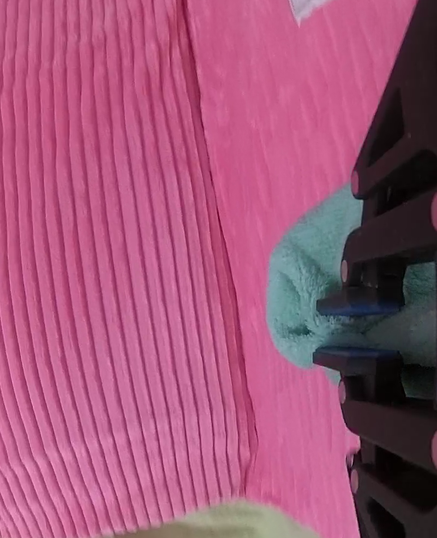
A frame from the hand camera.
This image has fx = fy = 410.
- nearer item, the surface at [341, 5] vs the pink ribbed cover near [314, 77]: surface at [341, 5]
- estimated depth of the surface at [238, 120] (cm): 39
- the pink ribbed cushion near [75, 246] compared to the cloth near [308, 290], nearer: cloth
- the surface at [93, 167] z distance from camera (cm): 43
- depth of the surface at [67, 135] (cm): 43
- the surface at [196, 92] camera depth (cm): 45
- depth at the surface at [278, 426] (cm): 43
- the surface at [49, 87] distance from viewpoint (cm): 43
